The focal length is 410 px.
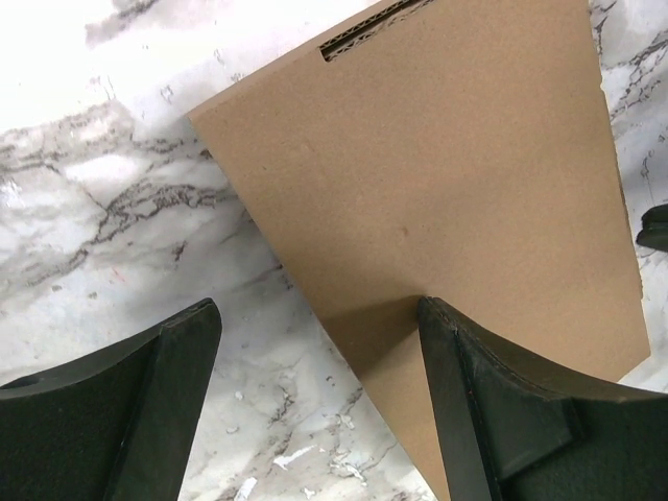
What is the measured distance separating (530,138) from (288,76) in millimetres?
86

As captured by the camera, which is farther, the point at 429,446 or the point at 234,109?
the point at 429,446

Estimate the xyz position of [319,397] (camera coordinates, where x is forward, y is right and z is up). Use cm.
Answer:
(18.5, -0.8, -6.4)

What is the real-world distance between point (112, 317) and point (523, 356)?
5.28 inches

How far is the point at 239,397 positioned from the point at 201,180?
91 mm

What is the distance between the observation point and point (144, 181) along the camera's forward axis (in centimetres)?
13.6

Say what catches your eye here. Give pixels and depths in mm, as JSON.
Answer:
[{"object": "cardboard panel", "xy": [449, 177], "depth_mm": 135}]

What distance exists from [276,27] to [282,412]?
15.3cm

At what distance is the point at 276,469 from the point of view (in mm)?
189

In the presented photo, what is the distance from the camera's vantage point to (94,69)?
12.2cm

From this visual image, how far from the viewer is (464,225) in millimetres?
143

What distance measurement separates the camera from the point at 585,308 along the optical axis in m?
0.18

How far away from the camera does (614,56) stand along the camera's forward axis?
18.3cm

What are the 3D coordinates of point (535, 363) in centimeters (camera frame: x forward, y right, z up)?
(8.6, 4.2, -2.3)

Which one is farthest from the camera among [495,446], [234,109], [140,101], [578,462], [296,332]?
[296,332]

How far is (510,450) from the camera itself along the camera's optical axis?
0.239 ft

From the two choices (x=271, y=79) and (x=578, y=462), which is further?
(x=271, y=79)

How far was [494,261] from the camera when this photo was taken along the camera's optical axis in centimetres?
15.3
